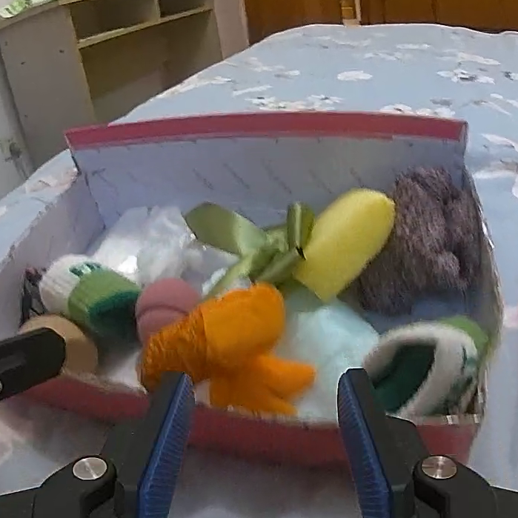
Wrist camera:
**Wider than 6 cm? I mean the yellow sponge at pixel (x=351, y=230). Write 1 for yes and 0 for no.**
0

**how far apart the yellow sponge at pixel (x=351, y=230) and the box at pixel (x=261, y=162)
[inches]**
4.0 in

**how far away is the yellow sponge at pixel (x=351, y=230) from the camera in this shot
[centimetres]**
20.7 cm

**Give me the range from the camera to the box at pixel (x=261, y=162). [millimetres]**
284 mm

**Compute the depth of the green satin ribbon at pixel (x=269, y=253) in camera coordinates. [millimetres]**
222 mm

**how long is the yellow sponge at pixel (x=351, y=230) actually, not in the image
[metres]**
0.057 m

